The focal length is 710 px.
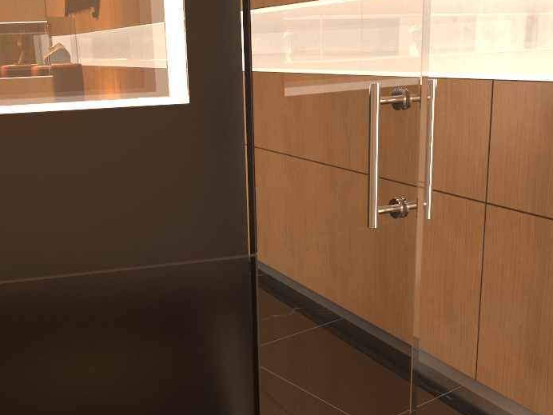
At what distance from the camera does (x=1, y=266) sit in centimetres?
216

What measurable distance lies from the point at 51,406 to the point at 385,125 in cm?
147

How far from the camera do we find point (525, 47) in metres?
2.83

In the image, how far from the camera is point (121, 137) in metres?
2.19

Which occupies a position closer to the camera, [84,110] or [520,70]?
[84,110]

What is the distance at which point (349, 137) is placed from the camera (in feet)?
5.82

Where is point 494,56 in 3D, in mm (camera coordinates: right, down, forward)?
(880, -611, 2973)

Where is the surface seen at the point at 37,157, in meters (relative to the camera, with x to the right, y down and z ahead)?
(-0.73, -0.15, 2.13)

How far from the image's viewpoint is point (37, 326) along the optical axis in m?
2.23

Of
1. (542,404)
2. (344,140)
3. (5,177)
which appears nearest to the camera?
(344,140)

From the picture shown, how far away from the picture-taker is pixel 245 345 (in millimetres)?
2469

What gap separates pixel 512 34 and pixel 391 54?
4.89 ft

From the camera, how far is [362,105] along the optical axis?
1709mm

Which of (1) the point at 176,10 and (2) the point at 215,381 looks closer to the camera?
(1) the point at 176,10

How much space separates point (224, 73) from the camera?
2252 millimetres

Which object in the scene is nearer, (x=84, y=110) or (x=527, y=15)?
(x=84, y=110)

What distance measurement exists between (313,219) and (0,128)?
3.19ft

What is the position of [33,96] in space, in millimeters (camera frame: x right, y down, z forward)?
(-726, -333, 2095)

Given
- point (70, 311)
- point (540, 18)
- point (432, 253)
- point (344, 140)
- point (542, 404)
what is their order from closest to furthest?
point (344, 140), point (70, 311), point (540, 18), point (542, 404), point (432, 253)

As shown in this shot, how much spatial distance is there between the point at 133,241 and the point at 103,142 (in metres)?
0.33

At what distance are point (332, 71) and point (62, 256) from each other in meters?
1.04

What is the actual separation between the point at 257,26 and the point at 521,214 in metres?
1.43

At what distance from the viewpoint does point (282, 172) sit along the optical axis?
211 centimetres
